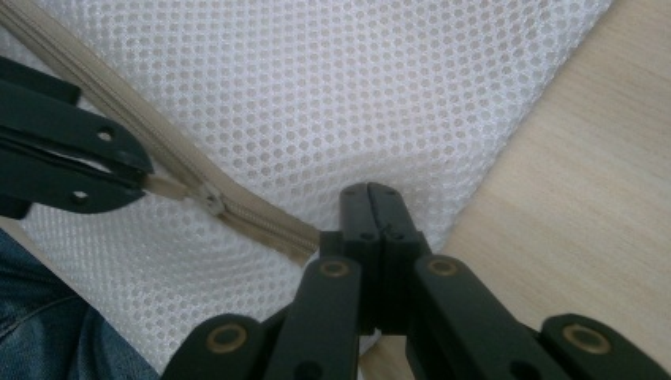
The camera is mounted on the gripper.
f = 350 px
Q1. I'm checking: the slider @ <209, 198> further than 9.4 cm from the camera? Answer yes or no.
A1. yes

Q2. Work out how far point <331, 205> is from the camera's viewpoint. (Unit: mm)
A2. 102 mm

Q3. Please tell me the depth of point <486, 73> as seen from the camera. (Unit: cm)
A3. 10.7 cm

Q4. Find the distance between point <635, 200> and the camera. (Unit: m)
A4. 0.097 m

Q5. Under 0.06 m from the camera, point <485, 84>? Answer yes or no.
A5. no

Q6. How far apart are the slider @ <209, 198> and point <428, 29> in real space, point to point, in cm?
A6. 9.3 cm

